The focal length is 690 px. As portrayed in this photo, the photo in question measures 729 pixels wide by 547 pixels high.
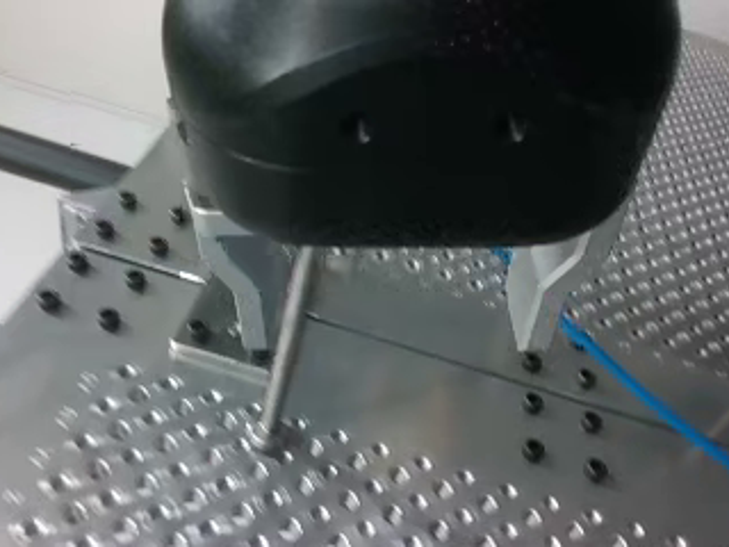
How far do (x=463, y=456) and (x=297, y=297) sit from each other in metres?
0.13

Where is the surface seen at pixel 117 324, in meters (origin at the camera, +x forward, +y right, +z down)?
(0.329, -0.119, 0.025)

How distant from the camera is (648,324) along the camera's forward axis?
435 mm

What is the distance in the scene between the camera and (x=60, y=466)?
0.27 meters

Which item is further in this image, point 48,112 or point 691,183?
point 48,112

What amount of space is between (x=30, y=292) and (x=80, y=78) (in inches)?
60.00

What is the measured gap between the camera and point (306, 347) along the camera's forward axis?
35.1cm

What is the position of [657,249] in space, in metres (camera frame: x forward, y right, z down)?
(0.504, 0.208, -0.017)

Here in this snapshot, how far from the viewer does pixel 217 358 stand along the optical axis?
0.33m

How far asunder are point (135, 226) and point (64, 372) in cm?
10.9

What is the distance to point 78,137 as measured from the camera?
63.33 inches

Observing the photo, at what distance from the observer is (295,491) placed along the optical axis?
0.945ft

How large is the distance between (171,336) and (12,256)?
3.738ft

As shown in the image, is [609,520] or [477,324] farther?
[477,324]

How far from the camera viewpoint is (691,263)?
500 mm

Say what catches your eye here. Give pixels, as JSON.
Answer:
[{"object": "cable", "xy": [673, 420]}, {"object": "thin post", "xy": [281, 343]}]

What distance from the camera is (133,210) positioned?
0.40 meters

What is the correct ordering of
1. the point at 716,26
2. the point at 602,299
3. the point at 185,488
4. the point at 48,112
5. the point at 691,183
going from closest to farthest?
the point at 185,488 < the point at 602,299 < the point at 691,183 < the point at 716,26 < the point at 48,112
